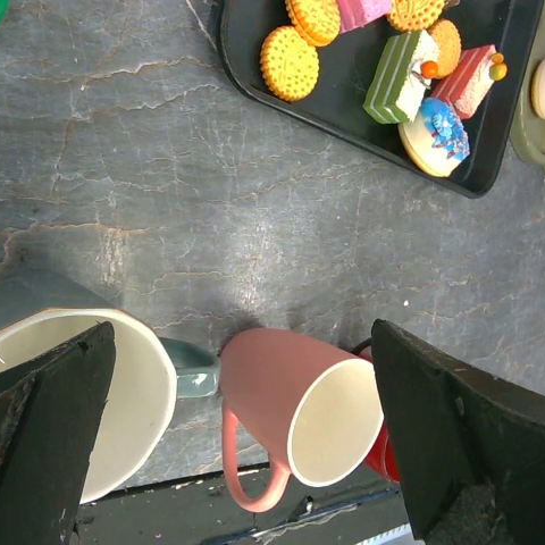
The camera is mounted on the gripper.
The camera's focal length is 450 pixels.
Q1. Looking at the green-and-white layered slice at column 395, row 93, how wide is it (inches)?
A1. 1.6 inches.

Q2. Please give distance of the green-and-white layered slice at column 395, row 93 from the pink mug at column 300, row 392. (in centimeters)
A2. 24.2 centimeters.

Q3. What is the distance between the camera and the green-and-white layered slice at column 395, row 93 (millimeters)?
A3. 343 millimeters.

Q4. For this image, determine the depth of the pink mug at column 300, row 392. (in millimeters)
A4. 251 millimeters.

